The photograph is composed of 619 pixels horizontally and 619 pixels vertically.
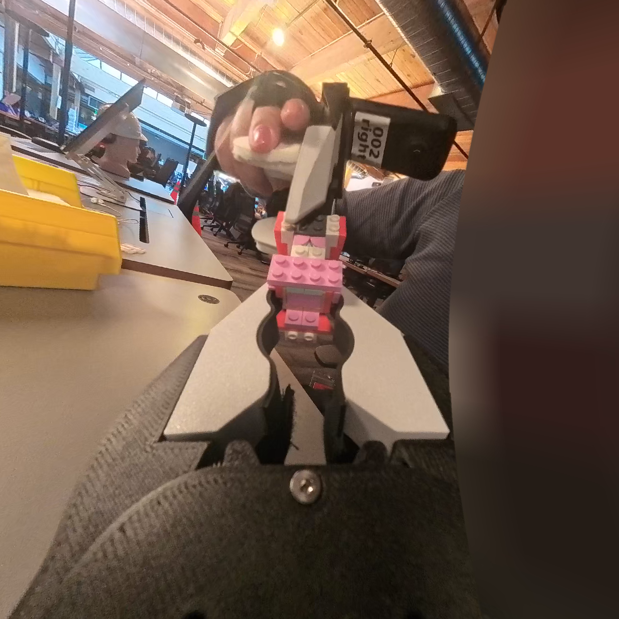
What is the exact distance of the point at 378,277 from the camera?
257.8 centimetres

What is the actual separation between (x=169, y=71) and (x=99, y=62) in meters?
1.43

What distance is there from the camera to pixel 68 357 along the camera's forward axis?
0.22 m

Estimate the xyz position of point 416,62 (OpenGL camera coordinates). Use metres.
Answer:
(1.391, 3.229, -3.389)

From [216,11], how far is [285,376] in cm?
637.2

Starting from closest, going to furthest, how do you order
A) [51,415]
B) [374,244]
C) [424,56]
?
[51,415]
[374,244]
[424,56]

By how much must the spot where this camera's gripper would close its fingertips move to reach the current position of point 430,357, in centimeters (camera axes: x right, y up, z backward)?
(13.0, -6.7, -12.7)

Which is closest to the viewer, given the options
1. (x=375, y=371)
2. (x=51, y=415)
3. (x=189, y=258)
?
(x=375, y=371)

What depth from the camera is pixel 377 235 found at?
410 millimetres

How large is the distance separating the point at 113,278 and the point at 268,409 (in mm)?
428

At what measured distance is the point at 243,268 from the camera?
362.2cm

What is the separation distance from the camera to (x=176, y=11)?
4113 mm

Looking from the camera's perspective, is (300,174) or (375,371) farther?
(300,174)

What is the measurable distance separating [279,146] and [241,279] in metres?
3.10

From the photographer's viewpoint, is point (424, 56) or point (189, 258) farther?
point (424, 56)

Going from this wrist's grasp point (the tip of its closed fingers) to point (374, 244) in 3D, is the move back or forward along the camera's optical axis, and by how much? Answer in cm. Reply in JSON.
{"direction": "forward", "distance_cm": 26.8}

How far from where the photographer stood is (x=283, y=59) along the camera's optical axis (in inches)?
183.07

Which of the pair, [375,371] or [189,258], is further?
[189,258]

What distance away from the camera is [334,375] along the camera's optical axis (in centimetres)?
61.0

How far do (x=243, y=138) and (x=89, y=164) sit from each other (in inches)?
39.61

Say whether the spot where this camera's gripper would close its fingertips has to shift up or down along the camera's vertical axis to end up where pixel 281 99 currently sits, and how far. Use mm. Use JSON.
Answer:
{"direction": "up", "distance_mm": 111}

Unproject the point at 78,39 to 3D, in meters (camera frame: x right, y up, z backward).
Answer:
(-3.940, 4.618, -4.436)

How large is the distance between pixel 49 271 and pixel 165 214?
34.44 inches

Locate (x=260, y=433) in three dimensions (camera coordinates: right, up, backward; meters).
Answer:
(-0.013, -0.034, -0.072)

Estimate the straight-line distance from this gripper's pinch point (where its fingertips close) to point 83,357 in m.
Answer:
0.22

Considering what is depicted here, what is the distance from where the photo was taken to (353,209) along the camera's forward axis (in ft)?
1.37

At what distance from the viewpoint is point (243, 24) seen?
12.110ft
